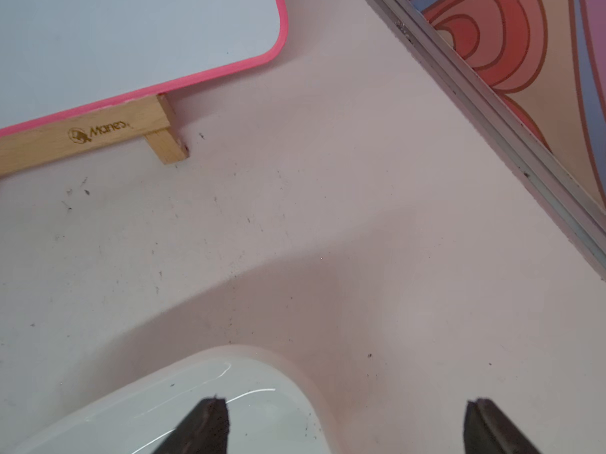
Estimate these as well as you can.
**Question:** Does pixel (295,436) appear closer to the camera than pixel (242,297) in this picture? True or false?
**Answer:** true

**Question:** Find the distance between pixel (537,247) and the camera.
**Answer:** I'd say 9.0 inches.

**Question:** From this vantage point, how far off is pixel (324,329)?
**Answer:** Depth: 9.0 inches.

